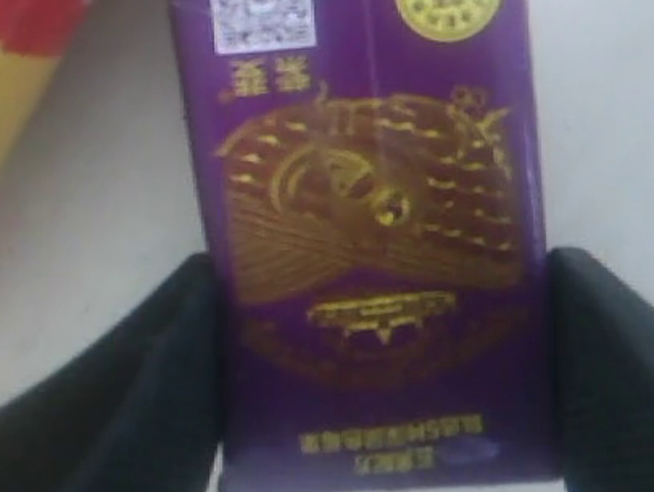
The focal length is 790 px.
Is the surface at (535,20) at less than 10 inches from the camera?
yes
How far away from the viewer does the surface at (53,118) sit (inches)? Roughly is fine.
6 inches
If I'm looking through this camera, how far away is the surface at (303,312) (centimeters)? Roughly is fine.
11 centimeters
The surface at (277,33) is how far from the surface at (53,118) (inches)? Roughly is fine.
2 inches
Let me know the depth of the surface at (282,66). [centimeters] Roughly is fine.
11 centimeters
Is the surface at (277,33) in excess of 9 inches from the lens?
no
